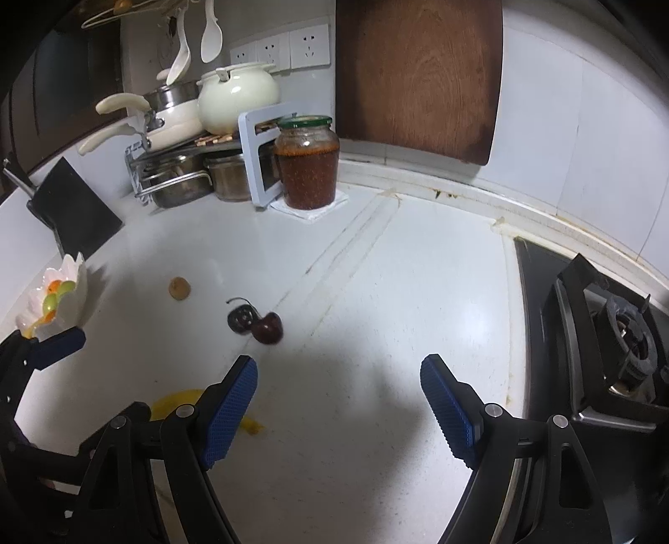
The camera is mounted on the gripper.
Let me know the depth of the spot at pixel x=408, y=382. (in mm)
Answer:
about 194 mm
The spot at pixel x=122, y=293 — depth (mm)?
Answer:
about 274 mm
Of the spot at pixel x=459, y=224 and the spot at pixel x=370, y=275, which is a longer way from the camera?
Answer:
the spot at pixel x=459, y=224
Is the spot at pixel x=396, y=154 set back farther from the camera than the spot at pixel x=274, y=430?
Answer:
yep
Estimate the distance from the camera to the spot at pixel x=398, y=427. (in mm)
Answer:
about 167 mm
